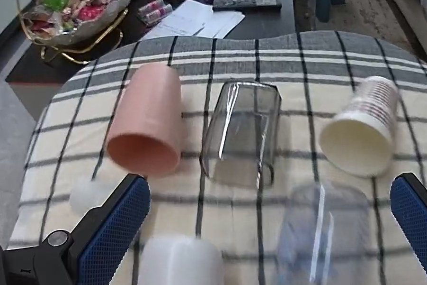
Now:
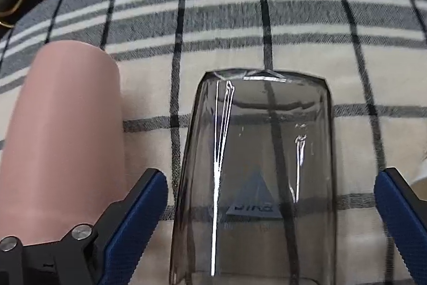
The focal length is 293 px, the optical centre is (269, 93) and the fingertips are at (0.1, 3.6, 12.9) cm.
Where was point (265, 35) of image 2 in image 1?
[256, 77]
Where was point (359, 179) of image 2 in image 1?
[298, 144]
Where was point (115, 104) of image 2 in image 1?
[179, 102]
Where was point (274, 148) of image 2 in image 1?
[255, 128]
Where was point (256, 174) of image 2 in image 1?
[243, 139]
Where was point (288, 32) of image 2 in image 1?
[268, 76]
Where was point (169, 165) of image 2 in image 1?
[201, 133]
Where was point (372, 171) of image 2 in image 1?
[307, 142]
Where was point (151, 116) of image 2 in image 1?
[194, 110]
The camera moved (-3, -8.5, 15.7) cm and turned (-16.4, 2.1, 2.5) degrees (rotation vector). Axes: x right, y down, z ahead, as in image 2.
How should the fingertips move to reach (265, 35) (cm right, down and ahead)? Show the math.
Same point in image 1: (256, 77)
Lens distortion: small
Corrected for the turn = (256, 77) rotated by (16.4, -2.1, -2.5) degrees = (241, -10)
Disparity in y = -10 - 35 = -45 px
Pixels from centre = -10 - 93 = -103 px
Depth = (focal length * move down - pixels from centre * move ahead) / disparity = (293 * (-8.5) - (-103) * 15.7) / (-45) = (-2490.5 - (-1617.1)) / (-45) = -873.4 / (-45) = 19.4 cm
Right of the camera = (x - centre x) * depth / focal length = (265 - 269) * 19.4 / 293 = -0.3 cm
Down from the camera = (y - centre y) * depth / focal length = (35 - 93) * 19.4 / 293 = -3.8 cm
From the fingertips = (right, down, depth) - fingertips = (-0.3, -3.8, 19.4) - (0.1, 3.6, 12.9) = (-0.4, -7.4, 6.5) cm
Between the fingers? no
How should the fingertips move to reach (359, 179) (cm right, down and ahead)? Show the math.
Same point in image 1: (298, 144)
Lens distortion: small
Corrected for the turn = (298, 144) rotated by (16.4, -2.1, -2.5) degrees = (287, 58)
Disparity in y = 58 - 179 = -121 px
Pixels from centre = 58 - 93 = -35 px
Depth = (focal length * move down - pixels from centre * move ahead) / disparity = (293 * (-8.5) - (-35) * 15.7) / (-121) = (-2490.5 - (-549.5)) / (-121) = -1941 / (-121) = 16.0 cm
Right of the camera ~ 5.2 cm
Down from the camera ~ 5.0 cm
From the fingertips = (right, down, depth) - fingertips = (5.2, 5.0, 16.0) - (0.1, 3.6, 12.9) = (5.1, 1.4, 3.1) cm
Between the fingers? no
